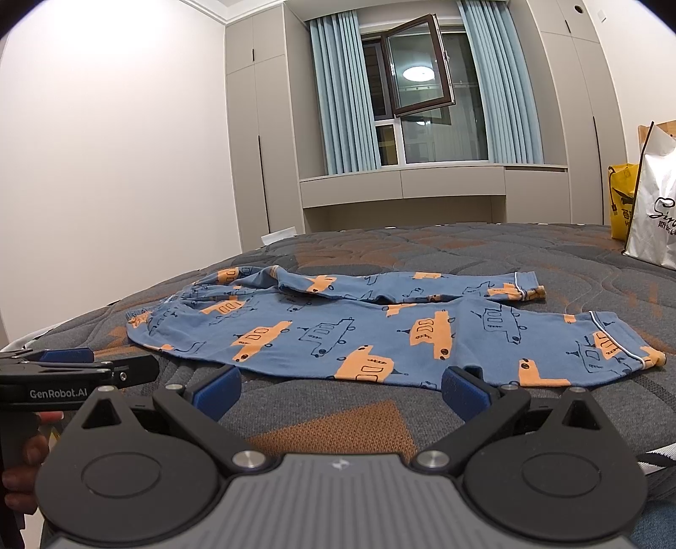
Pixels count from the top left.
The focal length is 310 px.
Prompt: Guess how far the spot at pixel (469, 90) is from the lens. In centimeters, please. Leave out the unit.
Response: 223.6

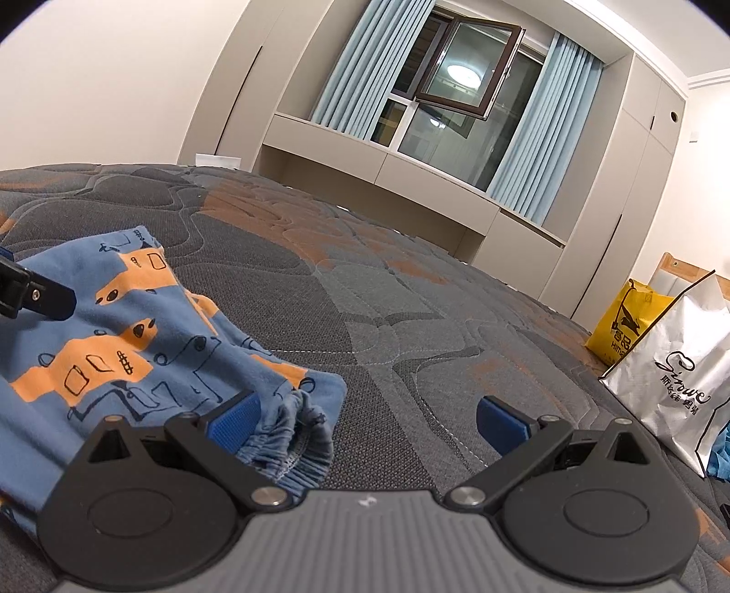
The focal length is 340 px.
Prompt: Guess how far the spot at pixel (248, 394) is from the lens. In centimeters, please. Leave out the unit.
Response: 12.1

